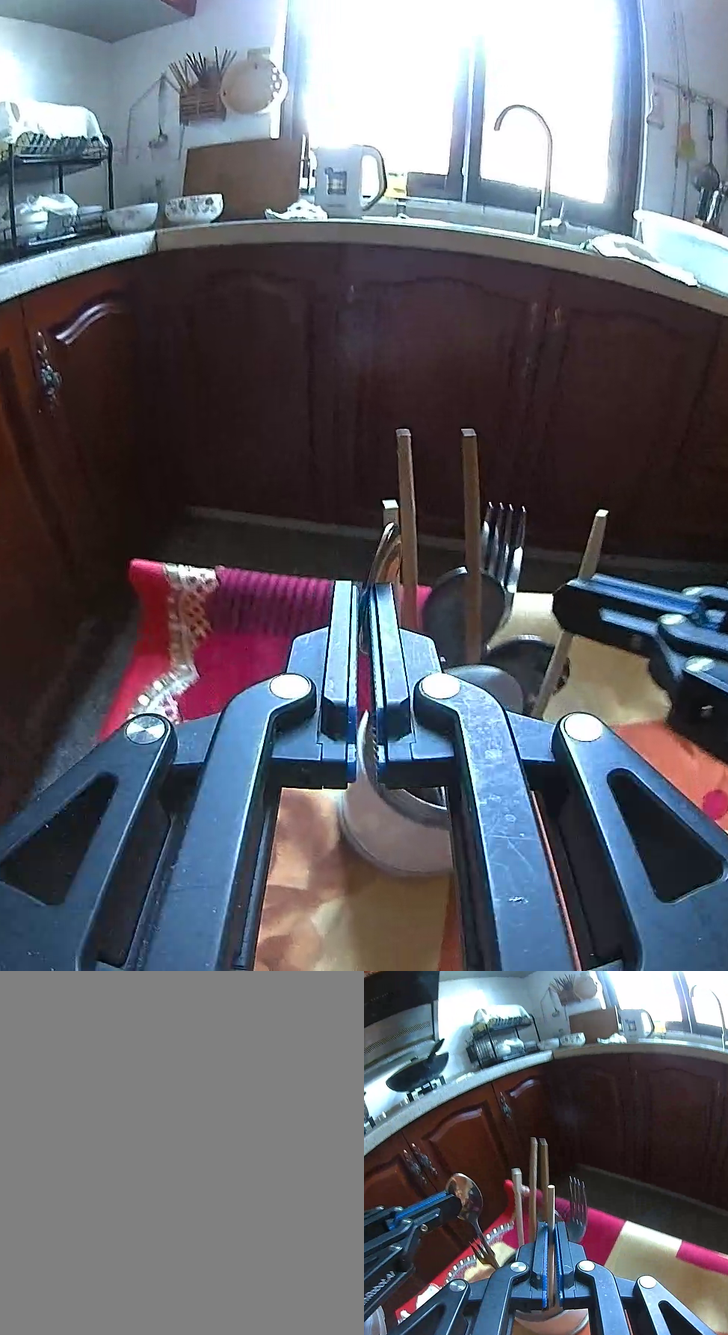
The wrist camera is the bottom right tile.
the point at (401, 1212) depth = 0.113 meters.
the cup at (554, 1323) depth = 0.137 meters.
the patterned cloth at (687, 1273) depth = 0.175 meters.
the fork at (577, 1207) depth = 0.171 meters.
